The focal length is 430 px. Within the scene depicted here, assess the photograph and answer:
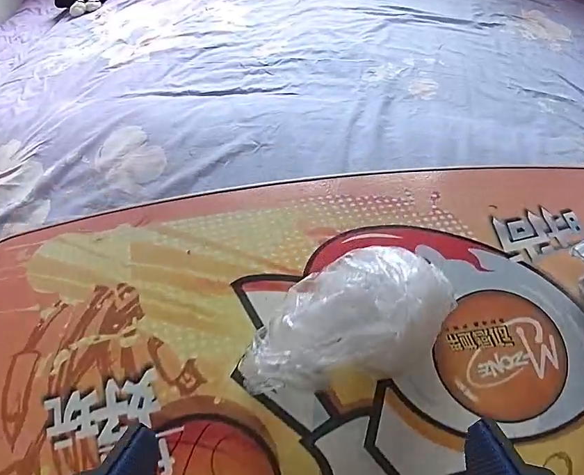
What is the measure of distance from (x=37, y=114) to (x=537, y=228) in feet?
2.961

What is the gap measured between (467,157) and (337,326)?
1.828 ft

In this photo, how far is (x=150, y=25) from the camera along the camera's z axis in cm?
96.7

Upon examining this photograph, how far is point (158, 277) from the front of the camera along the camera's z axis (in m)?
0.194

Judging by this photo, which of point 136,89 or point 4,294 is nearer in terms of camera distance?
point 4,294

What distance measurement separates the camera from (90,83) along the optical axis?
2.668ft

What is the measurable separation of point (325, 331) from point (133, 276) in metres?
0.109

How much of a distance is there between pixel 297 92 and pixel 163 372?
0.638 meters

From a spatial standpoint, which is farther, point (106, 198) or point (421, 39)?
point (421, 39)

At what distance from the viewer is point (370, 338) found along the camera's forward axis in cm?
13.3

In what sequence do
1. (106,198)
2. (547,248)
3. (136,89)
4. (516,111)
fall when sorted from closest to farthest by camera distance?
(547,248)
(106,198)
(516,111)
(136,89)

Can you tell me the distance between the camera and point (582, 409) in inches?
5.41

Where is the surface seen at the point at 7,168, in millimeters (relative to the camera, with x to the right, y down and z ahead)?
(-525, -151, 661)

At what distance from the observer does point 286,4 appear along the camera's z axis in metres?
0.978

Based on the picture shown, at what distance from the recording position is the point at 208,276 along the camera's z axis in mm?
192

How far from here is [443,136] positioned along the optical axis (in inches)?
25.09

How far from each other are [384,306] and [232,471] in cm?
8.1

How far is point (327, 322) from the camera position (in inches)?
5.15

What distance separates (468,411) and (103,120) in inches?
29.58

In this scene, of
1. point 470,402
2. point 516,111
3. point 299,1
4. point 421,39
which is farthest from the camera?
point 299,1

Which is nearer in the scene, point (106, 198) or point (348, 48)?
point (106, 198)

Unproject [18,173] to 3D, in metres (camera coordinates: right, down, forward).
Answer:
(-0.485, -0.133, 0.647)

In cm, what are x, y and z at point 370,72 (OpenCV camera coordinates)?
(14.3, -31.5, 75.8)
